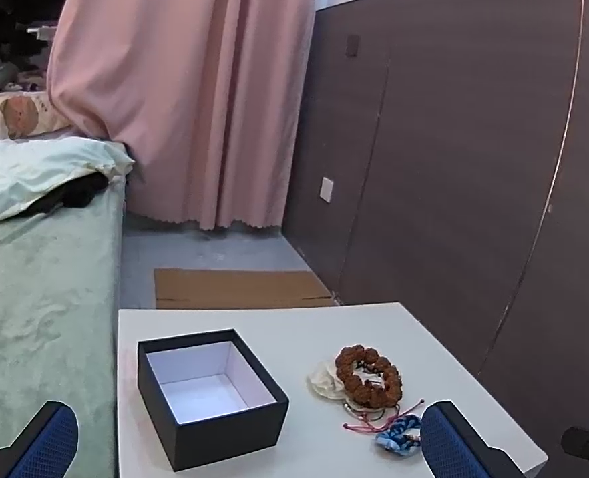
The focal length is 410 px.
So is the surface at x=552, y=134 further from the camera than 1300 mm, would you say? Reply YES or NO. NO
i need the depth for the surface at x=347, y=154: About 1557 mm from the camera.
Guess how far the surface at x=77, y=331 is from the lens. It's roughly 441 mm from the lens.
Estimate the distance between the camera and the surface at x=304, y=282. Maybe 1692 mm.
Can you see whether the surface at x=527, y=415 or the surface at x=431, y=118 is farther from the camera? The surface at x=431, y=118 is the farther one.
